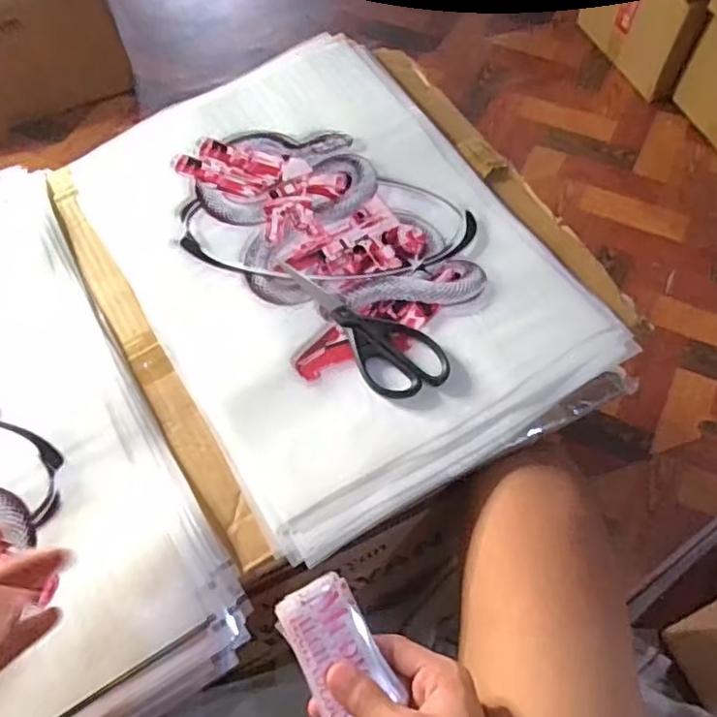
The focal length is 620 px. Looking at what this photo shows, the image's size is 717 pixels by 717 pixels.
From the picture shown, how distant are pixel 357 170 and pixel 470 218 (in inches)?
5.06

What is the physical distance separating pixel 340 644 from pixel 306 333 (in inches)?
10.31

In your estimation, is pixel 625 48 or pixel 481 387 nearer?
pixel 481 387

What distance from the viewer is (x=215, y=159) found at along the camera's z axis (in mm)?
650

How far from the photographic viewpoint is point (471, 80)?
1.498 metres

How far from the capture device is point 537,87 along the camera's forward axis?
1.471 meters

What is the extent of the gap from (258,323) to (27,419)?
210mm

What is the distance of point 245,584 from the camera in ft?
1.553

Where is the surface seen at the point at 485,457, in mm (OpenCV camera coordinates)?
(104, 81, 504)

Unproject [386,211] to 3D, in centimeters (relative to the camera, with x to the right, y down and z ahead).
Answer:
(2.7, -14.5, 61.4)

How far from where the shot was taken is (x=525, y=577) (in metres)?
0.443

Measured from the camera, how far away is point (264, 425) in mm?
518

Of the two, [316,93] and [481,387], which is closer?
[481,387]

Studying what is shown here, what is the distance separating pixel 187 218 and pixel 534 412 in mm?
381

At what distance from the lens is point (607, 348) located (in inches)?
21.02

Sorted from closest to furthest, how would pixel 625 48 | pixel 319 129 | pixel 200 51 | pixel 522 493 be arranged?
pixel 522 493 < pixel 319 129 < pixel 625 48 < pixel 200 51

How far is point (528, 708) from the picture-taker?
39.8 cm

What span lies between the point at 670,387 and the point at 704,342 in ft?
0.450

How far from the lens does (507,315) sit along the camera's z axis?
1.814 ft

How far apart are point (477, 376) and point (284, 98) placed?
385mm

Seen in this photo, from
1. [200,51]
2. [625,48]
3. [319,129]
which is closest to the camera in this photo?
[319,129]

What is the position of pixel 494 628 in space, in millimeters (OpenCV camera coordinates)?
(97, 191, 440)

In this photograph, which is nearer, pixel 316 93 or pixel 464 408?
pixel 464 408
